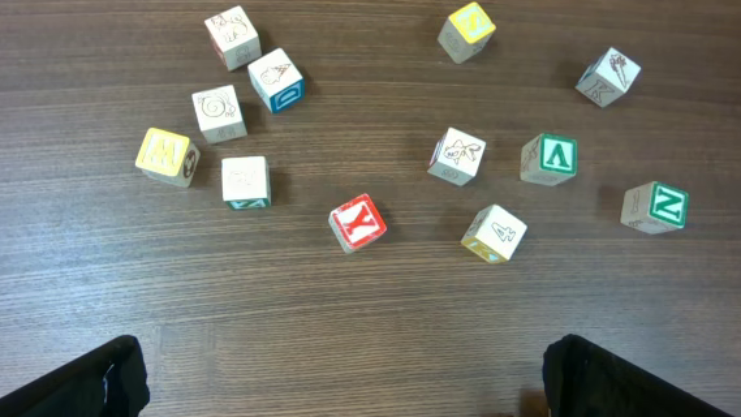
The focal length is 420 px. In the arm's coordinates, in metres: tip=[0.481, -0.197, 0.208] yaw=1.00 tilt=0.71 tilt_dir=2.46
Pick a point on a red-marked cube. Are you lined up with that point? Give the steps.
Red-marked cube: pixel (358, 227)
Going straight down, the gripper lands at: (322, 329)
Error right in the image: about 0.022 m
Error up in the image: about 0.069 m
Image right, in the arm's axes = (cos(yaw), sin(yaw)) = (cos(1.00), sin(1.00)) = (0.540, 0.841)
Image up, in the arm's axes = (-sin(yaw), cos(yaw)) = (-0.841, 0.540)
Move = error right * image right + error up * image up = 0.022 * (0.540, 0.841) + 0.069 * (-0.841, 0.540) = (-0.046, 0.056) m
New position = tip + move = (0.481, -0.197) + (-0.046, 0.056) = (0.435, -0.141) m
Distance to move = sqrt((-0.046)^2 + 0.056^2) = 0.072 m
Lined up (within 0.02 m)? 0.072 >= 0.02, so no
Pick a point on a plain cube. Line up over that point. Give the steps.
Plain cube: pixel (278, 81)
Going straight down, the gripper lands at: (322, 329)
Error right in the image: about -0.038 m
Error up in the image: about 0.176 m
Image right, in the arm's axes = (cos(yaw), sin(yaw)) = (cos(1.00), sin(1.00)) = (0.540, 0.841)
Image up, in the arm's axes = (-sin(yaw), cos(yaw)) = (-0.841, 0.540)
Move = error right * image right + error up * image up = -0.038 * (0.540, 0.841) + 0.176 * (-0.841, 0.540) = (-0.169, 0.063) m
New position = tip + move = (0.481, -0.197) + (-0.169, 0.063) = (0.312, -0.134) m
Distance to move = sqrt((-0.169)^2 + 0.063^2) = 0.180 m
Lined up to begin with (within 0.02 m)? 0.180 >= 0.02, so no
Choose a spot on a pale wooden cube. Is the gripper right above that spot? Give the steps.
Pale wooden cube: pixel (654, 213)
Going straight down, the gripper lands at: (322, 329)
Error right in the image: about 0.245 m
Error up in the image: about 0.086 m
Image right, in the arm's axes = (cos(yaw), sin(yaw)) = (cos(1.00), sin(1.00)) = (0.540, 0.841)
Image up, in the arm's axes = (-sin(yaw), cos(yaw)) = (-0.841, 0.540)
Move = error right * image right + error up * image up = 0.245 * (0.540, 0.841) + 0.086 * (-0.841, 0.540) = (0.060, 0.252) m
New position = tip + move = (0.481, -0.197) + (0.060, 0.252) = (0.541, 0.055) m
Distance to move = sqrt(0.060^2 + 0.252^2) = 0.259 m
Lined up (within 0.02 m)? 0.259 >= 0.02, so no
